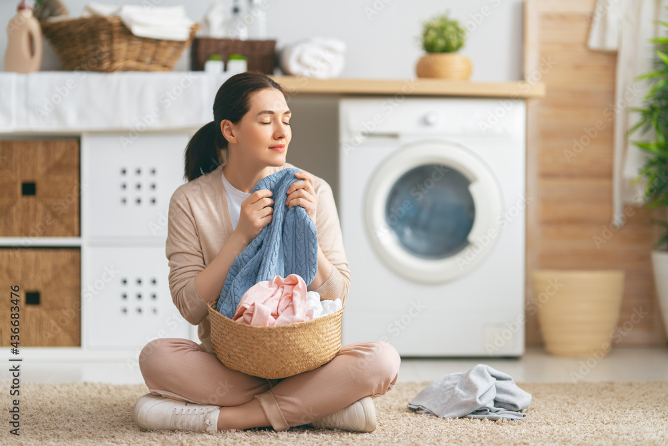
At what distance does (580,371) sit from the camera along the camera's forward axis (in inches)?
81.1

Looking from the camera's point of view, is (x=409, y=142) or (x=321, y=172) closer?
(x=409, y=142)

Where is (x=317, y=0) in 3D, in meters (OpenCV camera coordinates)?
(-0.07, -0.96, 2.64)

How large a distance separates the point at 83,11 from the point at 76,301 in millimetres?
1109

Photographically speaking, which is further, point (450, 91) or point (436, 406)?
point (450, 91)

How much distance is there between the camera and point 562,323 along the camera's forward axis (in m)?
2.29

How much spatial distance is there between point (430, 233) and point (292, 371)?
1152mm

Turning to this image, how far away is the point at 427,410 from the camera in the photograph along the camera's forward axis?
1.51 metres

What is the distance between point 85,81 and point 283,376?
143 cm

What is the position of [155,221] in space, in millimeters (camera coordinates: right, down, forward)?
(-643, -5, 2199)

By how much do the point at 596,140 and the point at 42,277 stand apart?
225cm

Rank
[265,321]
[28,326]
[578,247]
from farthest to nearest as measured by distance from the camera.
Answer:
[578,247]
[28,326]
[265,321]

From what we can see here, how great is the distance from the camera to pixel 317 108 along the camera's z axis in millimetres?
2717

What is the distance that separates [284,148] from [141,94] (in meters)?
1.00

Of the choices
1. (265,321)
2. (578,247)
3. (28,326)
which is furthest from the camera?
(578,247)

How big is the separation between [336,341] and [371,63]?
1.70 meters

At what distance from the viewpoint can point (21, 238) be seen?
7.13 feet

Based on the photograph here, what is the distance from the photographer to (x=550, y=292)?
231cm

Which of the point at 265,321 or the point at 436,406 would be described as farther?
the point at 436,406

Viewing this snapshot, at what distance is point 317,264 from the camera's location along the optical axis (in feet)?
4.23

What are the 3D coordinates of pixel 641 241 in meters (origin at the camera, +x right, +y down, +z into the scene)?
(1.30, 0.08, 2.58)

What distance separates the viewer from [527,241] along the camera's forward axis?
2600 millimetres

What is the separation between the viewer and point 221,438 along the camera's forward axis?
123 cm
